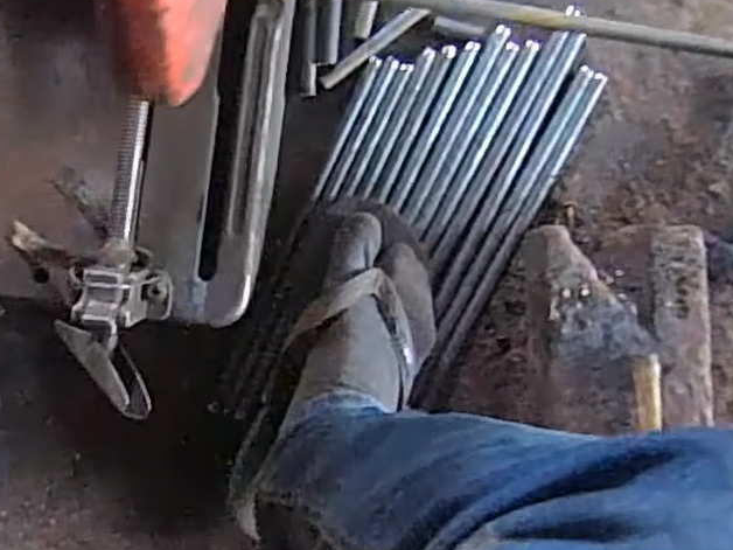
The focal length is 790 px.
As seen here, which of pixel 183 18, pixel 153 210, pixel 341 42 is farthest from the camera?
pixel 341 42

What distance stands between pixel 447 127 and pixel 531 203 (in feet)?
0.295

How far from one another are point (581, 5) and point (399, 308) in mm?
288

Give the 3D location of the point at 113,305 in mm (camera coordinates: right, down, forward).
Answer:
(-162, 20, 494)

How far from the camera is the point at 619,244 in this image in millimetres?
631

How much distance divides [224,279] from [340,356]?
0.098 m

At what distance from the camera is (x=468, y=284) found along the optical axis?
64.5cm

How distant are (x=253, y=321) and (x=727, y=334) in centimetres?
37.6

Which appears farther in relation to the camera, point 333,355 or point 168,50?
point 333,355

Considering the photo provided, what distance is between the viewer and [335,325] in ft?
1.871

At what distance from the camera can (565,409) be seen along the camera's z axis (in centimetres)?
61.3

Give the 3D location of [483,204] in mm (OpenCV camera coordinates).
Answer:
(92, -57, 642)

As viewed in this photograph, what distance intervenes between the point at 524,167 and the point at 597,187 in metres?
0.063

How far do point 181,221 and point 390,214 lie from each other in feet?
0.548

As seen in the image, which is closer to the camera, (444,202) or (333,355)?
(333,355)

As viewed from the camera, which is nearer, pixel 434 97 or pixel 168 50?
pixel 168 50

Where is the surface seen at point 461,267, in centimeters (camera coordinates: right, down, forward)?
(7.4, -0.7, 64.2)

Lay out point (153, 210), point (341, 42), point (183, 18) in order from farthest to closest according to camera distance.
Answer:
point (341, 42) > point (153, 210) > point (183, 18)

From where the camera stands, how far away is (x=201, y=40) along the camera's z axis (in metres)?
0.233

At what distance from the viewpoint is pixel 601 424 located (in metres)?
0.612

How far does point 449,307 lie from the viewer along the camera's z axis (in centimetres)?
64.3

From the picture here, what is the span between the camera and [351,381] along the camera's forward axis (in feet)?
1.838

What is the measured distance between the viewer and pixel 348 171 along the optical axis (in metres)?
0.623
